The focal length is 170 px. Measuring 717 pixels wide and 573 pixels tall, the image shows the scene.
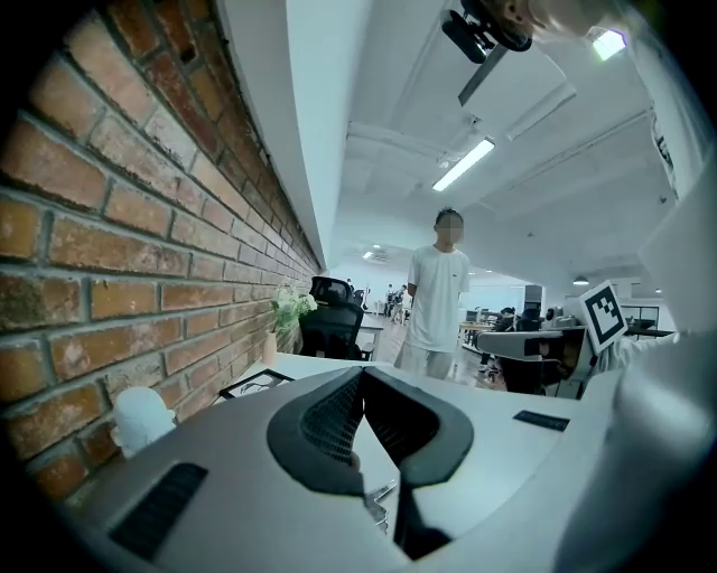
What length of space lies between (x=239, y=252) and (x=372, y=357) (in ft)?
4.395

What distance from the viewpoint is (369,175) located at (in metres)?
2.672

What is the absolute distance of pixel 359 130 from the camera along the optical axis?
146.6cm

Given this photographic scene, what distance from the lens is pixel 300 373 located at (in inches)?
22.04

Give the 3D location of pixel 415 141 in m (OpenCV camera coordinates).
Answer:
(0.627, -1.621, 1.521)

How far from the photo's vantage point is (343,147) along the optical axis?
1.520m

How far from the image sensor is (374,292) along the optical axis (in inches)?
164.91

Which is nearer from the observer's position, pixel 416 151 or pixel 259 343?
pixel 259 343

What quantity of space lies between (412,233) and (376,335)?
2.703 metres

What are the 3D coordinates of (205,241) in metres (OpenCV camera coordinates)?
(-0.314, -0.089, 0.269)

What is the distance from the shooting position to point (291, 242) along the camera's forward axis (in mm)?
937

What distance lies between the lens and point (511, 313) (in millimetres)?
2173

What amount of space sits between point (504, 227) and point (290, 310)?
5.185m

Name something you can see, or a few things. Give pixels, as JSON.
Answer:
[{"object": "clip", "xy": [380, 496]}]

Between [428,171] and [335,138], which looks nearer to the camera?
[335,138]

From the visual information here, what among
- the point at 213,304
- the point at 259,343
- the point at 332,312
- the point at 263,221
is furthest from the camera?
the point at 332,312

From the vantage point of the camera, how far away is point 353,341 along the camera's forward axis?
1.113 metres

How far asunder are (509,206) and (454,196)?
48.49 inches
